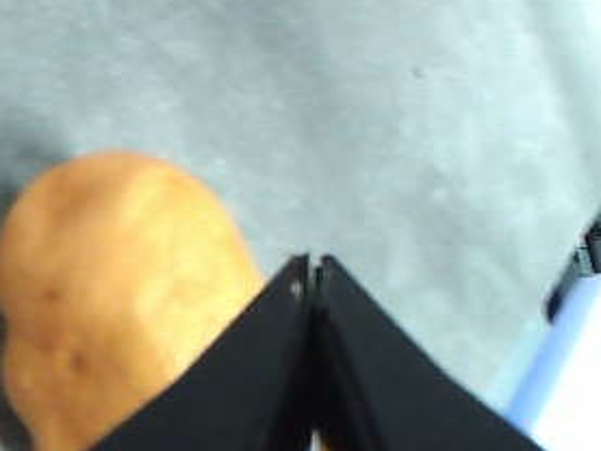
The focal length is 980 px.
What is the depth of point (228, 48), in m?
0.34
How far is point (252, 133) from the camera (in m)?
0.34
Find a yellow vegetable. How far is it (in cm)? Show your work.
Position in the image: (124, 272)
Endpoints: (3, 360), (213, 195)
Span in the image = √((213 − 3)² + (360 − 195)²) = 267 px
Real span ≈ 5.9 cm
Depth = focal length × real span / span in the image = 980 × 5.9 / 267 = 21.7 cm
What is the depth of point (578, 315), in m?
0.51
